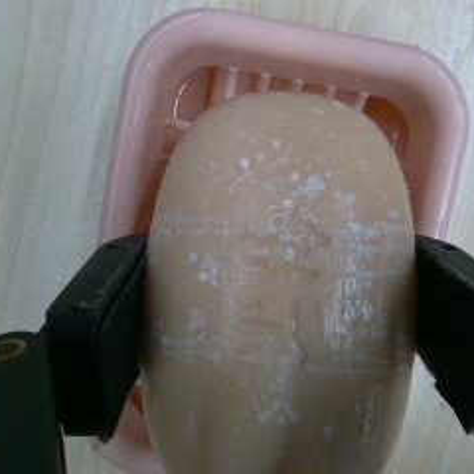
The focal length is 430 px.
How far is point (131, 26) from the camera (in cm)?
13.0
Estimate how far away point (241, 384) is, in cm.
7.2
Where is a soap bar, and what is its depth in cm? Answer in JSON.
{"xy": [275, 358], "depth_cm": 7.2}
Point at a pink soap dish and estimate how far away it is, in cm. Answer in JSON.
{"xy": [214, 54], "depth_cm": 10.7}
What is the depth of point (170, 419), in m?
0.077
